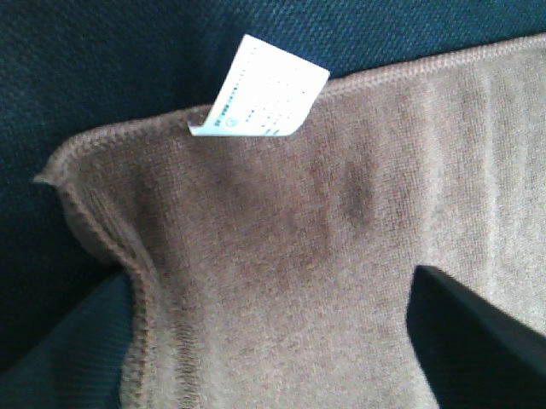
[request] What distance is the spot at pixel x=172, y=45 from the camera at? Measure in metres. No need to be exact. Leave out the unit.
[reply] 0.12
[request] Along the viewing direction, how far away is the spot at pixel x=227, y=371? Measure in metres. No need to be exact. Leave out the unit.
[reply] 0.14
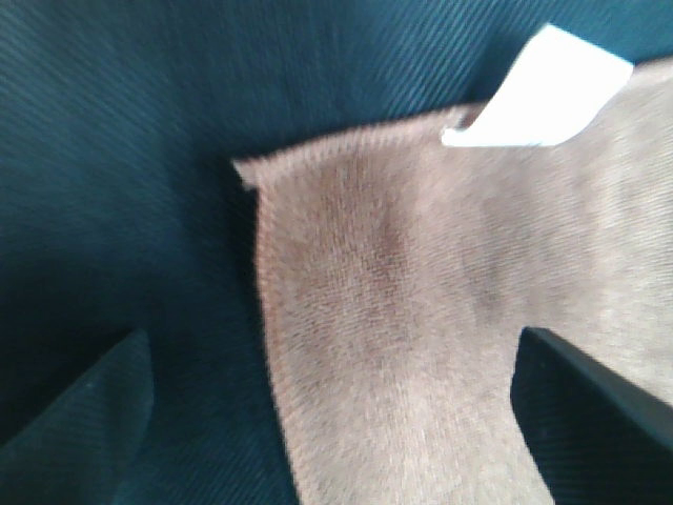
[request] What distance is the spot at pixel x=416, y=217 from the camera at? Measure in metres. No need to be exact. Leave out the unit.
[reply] 0.13
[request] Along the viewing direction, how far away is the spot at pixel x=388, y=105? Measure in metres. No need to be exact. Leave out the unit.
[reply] 0.13
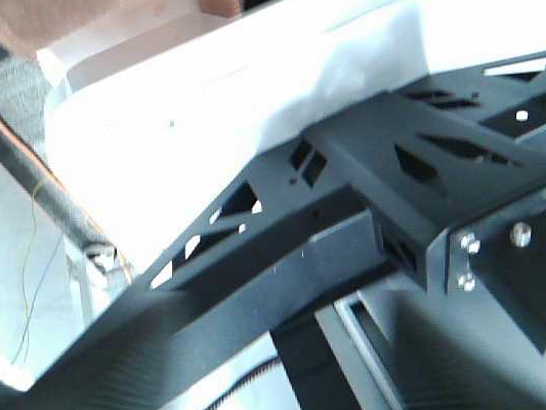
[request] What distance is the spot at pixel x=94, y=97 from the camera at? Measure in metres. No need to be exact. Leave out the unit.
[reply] 0.39
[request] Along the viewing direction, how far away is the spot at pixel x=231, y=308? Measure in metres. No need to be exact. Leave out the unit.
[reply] 0.30
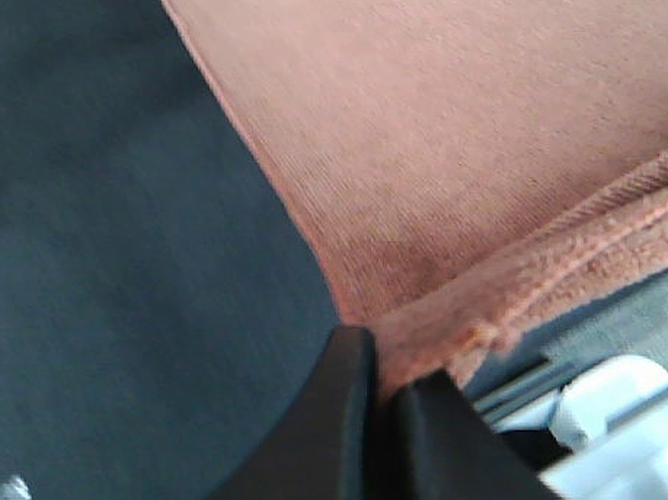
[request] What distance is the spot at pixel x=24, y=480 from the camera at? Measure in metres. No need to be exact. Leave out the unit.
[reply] 0.39
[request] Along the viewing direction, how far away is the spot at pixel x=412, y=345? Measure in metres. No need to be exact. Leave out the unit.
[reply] 0.11
